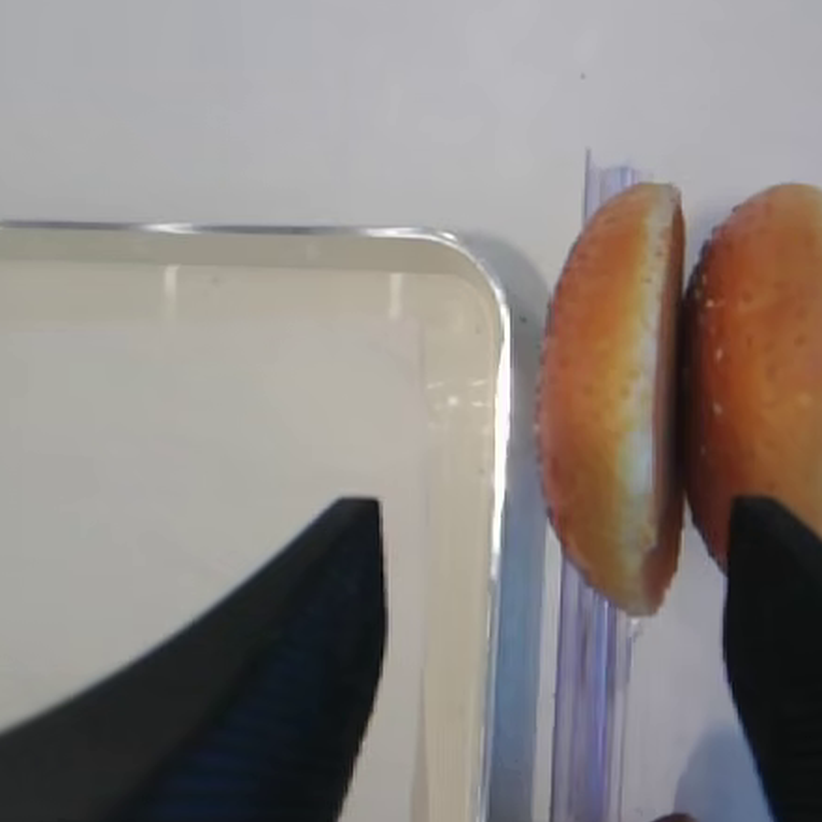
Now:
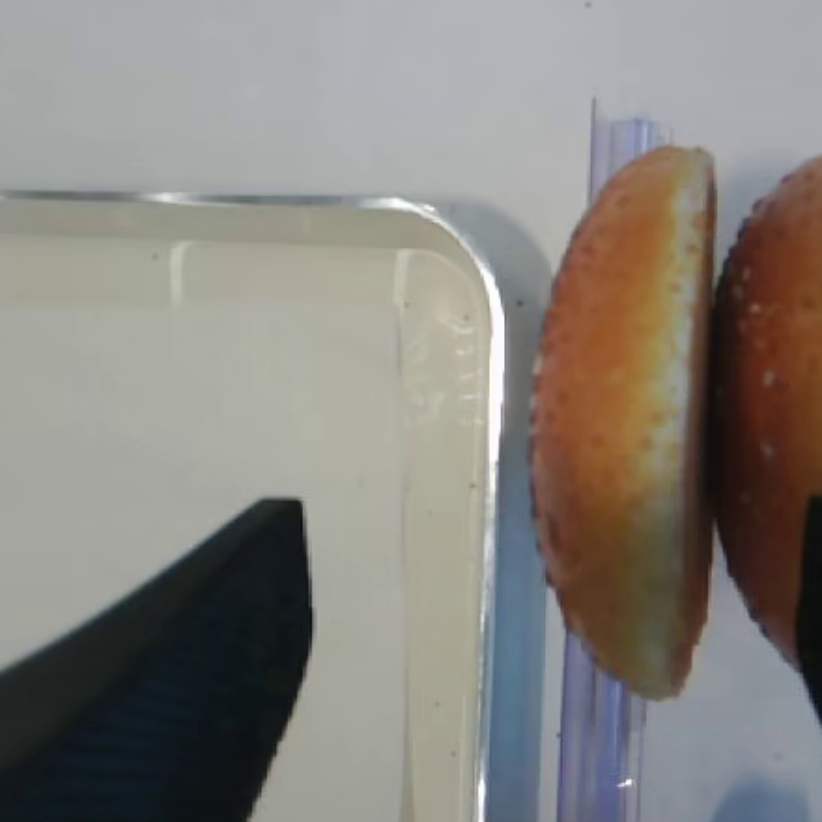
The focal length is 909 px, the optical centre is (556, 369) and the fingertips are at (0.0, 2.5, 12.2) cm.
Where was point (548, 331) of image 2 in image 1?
[552, 319]
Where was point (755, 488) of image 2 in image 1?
[709, 441]
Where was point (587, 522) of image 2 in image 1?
[579, 452]
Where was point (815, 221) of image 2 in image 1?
[753, 237]
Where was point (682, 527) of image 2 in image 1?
[653, 457]
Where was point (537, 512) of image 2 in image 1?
[541, 457]
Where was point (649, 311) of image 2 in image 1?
[627, 297]
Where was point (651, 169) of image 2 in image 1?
[631, 198]
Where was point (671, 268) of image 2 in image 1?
[644, 266]
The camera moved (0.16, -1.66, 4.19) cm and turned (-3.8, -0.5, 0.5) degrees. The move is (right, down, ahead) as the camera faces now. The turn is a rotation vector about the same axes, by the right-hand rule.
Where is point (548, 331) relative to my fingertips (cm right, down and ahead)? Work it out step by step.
Match in image 1: (552, 319)
Lens distortion: small
With the camera's turn undone = (552, 319) rotated by (3.8, 0.5, -0.5) degrees = (559, 258)
Shift in y = 258 - 331 = -73 px
Pixels from centre = 258 - 369 = -111 px
Depth = (focal length × move down - pixels from centre × move ahead) / shift = (909 × (-1.66) - (-111) × 4.19) / (-73) = (-1508.94 - (-465.09)) / (-73) = -1043.85 / (-73) = 14.3 cm
Right of the camera = (x - centre x) × depth / focal length = (548 - 556) × 14.3 / 909 = -0.1 cm
Down from the camera = (y - centre y) × depth / focal length = (331 - 369) × 14.3 / 909 = -0.6 cm
From the fingertips = (right, down, depth) - fingertips = (-0.1, -0.6, 14.3) - (0.0, 2.5, 12.2) = (-0.1, -3.1, 2.1) cm
Would the fingertips close on that exact spot? no
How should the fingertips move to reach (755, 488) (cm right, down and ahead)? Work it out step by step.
Match in image 1: (709, 441)
Lens distortion: small
With the camera's turn undone = (709, 441) rotated by (3.8, 0.5, -0.5) degrees = (717, 379)
Shift in y = 379 - 488 = -109 px
Pixels from centre = 379 - 369 = 10 px
Depth = (focal length × move down - pixels from centre × move ahead) / shift = (909 × (-1.66) - 10 × 4.19) / (-109) = (-1508.94 - 41.9) / (-109) = -1550.84 / (-109) = 14.2 cm
Right of the camera = (x - centre x) × depth / focal length = (755 - 556) × 14.2 / 909 = 3.1 cm
Down from the camera = (y - centre y) × depth / focal length = (488 - 369) × 14.2 / 909 = 1.9 cm
From the fingertips = (right, down, depth) - fingertips = (3.1, 1.9, 14.2) - (0.0, 2.5, 12.2) = (3.1, -0.6, 2.0) cm
Would the fingertips close on that exact spot? no
